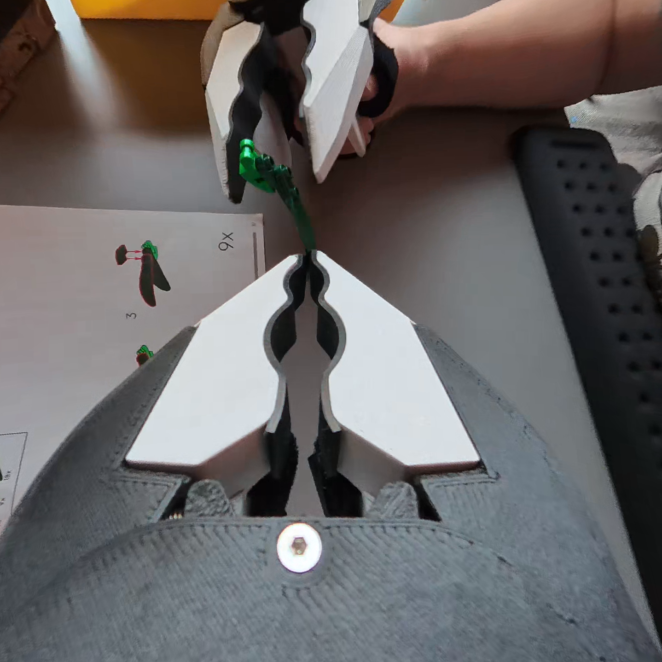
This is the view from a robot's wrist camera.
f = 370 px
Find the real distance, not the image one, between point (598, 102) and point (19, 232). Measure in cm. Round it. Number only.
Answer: 206
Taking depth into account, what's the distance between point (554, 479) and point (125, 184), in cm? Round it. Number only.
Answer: 26
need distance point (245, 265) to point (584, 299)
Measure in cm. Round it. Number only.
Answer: 25
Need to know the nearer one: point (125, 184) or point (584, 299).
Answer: point (125, 184)
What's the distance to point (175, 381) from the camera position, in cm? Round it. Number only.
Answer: 8
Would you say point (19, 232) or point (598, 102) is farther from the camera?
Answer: point (598, 102)
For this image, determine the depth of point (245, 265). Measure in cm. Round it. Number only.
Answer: 24
